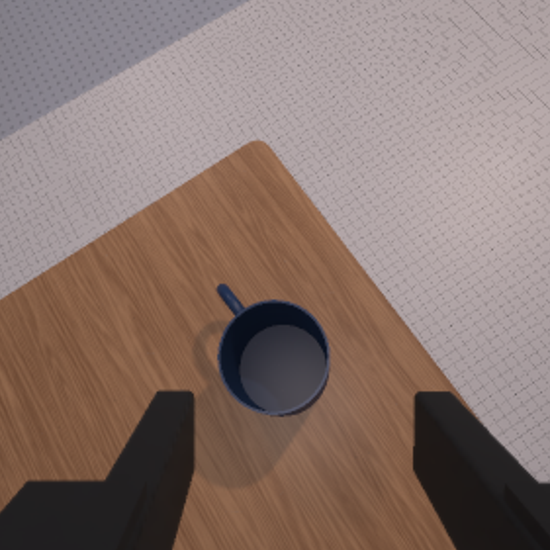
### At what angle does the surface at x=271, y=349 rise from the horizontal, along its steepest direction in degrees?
0

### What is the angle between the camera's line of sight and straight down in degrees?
17

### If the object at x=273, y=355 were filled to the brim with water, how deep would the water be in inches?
3

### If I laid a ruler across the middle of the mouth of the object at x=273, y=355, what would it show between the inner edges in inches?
3

